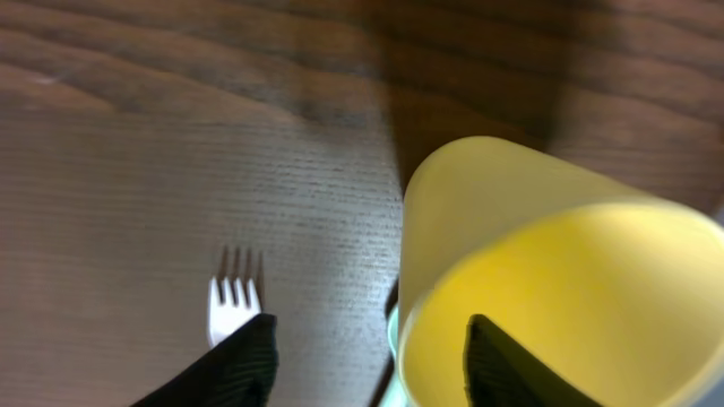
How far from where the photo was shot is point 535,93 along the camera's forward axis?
141mm

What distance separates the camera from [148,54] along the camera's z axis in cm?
13.3

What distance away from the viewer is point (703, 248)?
77mm

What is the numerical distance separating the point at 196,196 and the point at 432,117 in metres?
0.104

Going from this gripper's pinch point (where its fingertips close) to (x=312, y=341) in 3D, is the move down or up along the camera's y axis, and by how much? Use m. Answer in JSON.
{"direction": "down", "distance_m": 0.038}

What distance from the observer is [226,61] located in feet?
0.441

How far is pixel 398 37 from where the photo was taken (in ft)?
0.435

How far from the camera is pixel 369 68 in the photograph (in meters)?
0.136

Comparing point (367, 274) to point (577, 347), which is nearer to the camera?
point (577, 347)

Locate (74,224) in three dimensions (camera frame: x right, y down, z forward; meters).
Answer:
(-0.129, 0.009, 0.161)

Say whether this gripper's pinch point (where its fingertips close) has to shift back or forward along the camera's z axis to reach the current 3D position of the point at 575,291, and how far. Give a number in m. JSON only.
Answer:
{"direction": "forward", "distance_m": 0.023}

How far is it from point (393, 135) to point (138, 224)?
118 millimetres

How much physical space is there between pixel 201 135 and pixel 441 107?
0.313 ft

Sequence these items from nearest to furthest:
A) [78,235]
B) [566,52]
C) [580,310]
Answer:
[580,310], [566,52], [78,235]

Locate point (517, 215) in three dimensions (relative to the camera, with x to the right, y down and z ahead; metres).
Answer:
(0.030, 0.002, 0.072)

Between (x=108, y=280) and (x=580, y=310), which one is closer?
(x=580, y=310)

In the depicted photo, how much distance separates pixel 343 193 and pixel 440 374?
0.276 feet

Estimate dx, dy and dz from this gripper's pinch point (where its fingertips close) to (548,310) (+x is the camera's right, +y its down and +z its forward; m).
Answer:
(0.062, 0.002, 0.027)

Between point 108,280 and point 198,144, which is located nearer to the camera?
point 198,144

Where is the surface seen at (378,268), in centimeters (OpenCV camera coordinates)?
(0.6, 3.0, 17.3)

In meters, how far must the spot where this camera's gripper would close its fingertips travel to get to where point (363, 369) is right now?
0.119

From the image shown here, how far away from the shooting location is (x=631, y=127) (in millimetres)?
147

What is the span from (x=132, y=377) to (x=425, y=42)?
0.225 metres

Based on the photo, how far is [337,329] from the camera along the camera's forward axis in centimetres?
18.8

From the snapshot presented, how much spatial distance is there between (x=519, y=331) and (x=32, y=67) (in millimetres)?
199

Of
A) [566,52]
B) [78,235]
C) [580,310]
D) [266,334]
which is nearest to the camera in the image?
[266,334]

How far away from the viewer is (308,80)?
0.452ft
